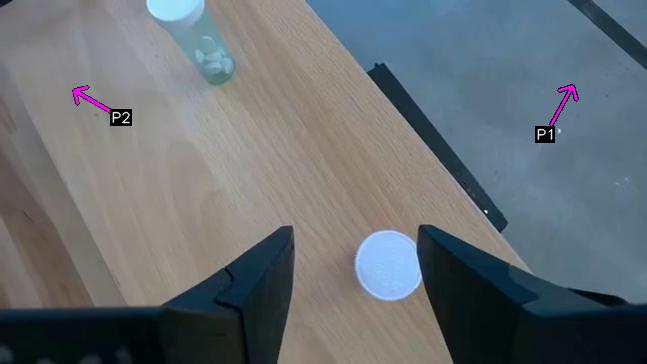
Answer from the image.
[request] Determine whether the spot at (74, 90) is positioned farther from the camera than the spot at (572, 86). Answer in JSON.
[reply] {"answer": false}
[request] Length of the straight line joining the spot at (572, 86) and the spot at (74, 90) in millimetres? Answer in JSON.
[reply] {"answer_mm": 1523}
